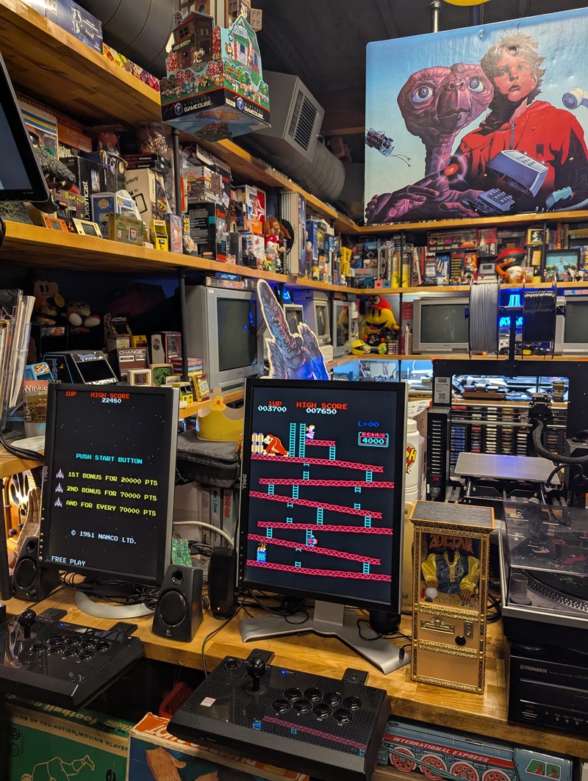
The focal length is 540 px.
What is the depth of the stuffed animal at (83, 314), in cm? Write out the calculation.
Opposite edges: (66, 318), (100, 318)
Physical span ≈ 12.0 cm
Span in pixels = 100 - 66 = 34 px
Distance = focal length * physical span / span in pixels = 540 * 12.0 / 34 = 190.6 cm
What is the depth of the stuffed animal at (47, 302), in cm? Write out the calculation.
Opposite edges: (49, 281), (49, 325)
Physical span ≈ 14.4 cm
Span in pixels = 325 - 281 = 44 px
Distance = focal length * physical span / span in pixels = 540 * 14.4 / 44 = 176.7 cm
